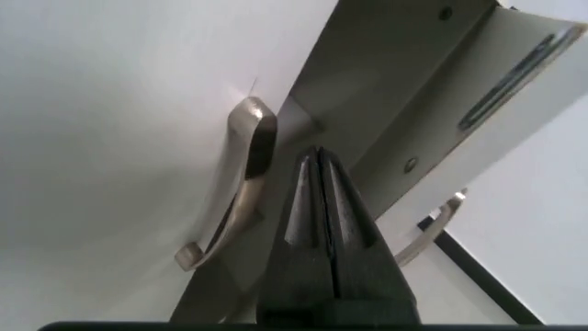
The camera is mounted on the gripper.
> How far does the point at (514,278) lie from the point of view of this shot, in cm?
92.7 cm
